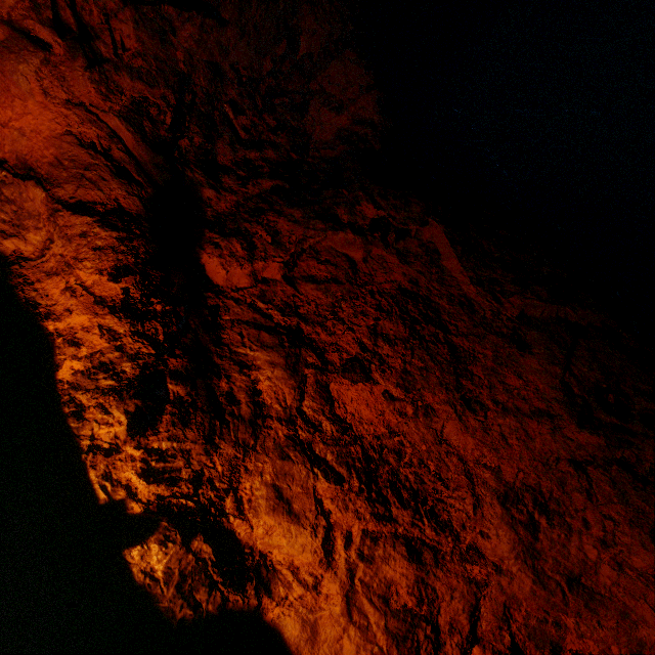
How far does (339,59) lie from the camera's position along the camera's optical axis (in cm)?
249

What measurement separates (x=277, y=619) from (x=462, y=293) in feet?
7.34

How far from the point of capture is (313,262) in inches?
92.6

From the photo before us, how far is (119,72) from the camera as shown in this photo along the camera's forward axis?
1.95 meters

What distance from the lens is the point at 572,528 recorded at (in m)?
1.70

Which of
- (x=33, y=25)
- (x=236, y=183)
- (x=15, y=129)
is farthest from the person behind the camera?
(x=236, y=183)

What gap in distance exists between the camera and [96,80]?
1884 mm

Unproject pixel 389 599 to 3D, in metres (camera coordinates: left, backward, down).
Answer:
(-0.32, -1.71, 1.42)

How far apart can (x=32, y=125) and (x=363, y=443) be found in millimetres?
2596

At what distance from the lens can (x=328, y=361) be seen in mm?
2119

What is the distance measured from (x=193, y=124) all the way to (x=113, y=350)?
5.46ft

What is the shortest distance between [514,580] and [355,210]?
2438mm

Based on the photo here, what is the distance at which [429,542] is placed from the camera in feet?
5.91

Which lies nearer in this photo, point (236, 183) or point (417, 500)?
point (417, 500)

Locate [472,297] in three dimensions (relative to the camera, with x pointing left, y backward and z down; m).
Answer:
(-1.01, -2.28, -0.21)

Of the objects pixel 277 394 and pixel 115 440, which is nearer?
pixel 115 440

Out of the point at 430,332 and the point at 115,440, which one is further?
the point at 430,332

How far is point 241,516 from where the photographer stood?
1.81 m

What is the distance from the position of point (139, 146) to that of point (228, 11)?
1038 millimetres

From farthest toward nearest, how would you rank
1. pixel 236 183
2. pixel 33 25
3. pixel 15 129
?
1. pixel 236 183
2. pixel 15 129
3. pixel 33 25

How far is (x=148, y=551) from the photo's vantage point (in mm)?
1604

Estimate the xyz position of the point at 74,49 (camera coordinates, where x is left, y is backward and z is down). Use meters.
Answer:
(1.37, -1.77, -1.50)

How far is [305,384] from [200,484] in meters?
0.80
